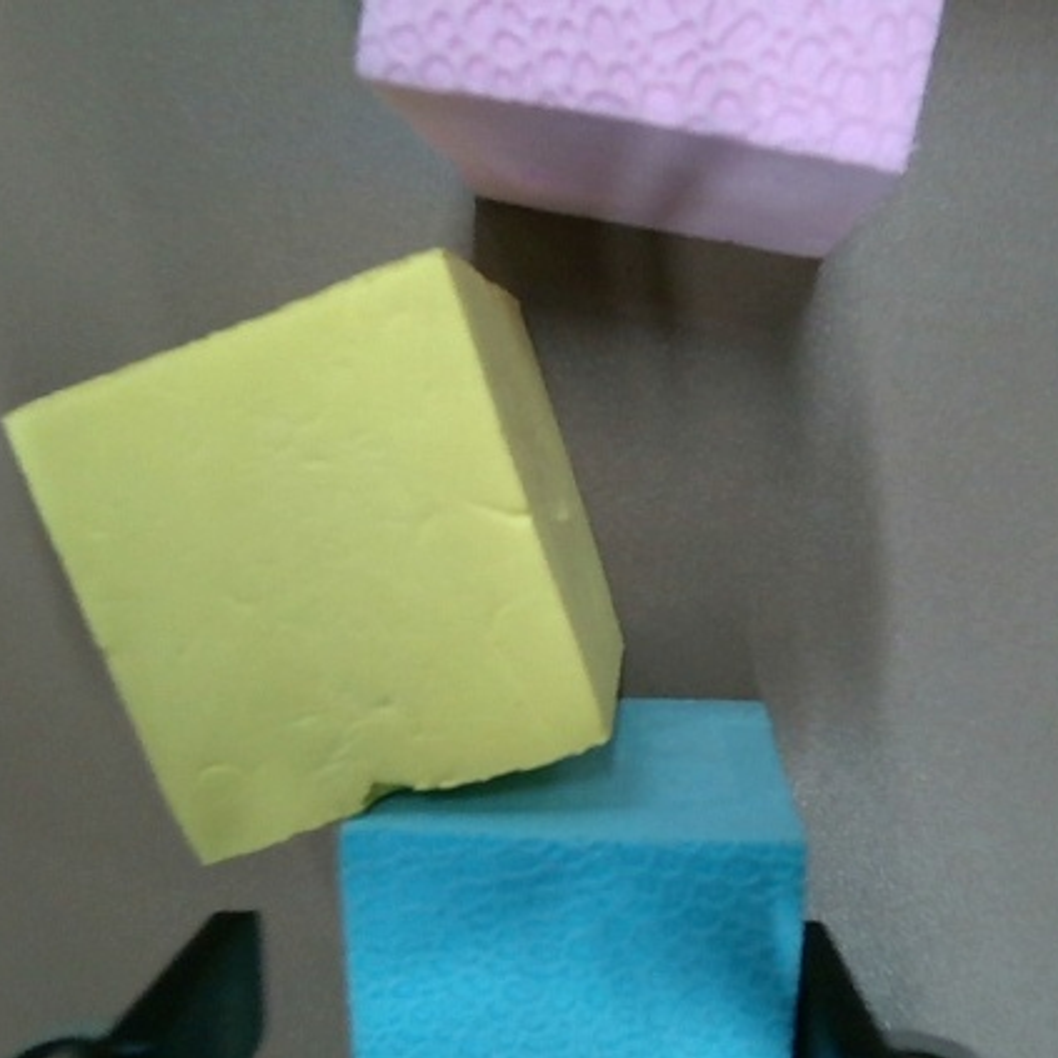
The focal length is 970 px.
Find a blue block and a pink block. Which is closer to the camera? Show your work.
Blue block: pixel (576, 874), depth ≈ 12.2 cm
Pink block: pixel (646, 116), depth ≈ 10.2 cm
Compare the depths: 10.2 < 12.2
Closer: pink block
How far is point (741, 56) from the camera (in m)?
0.10
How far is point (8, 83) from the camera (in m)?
0.17
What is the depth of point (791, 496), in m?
0.17
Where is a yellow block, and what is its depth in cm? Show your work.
Position in the image: (323, 551)
Opposite edges: (244, 324), (424, 788)
Apparent span = √((424 - 244)² + (788 - 324)²) = 498 px
True span ≈ 6.0 cm
Depth = focal length × true span / apparent span = 970 × 6.0 / 498 = 11.7 cm
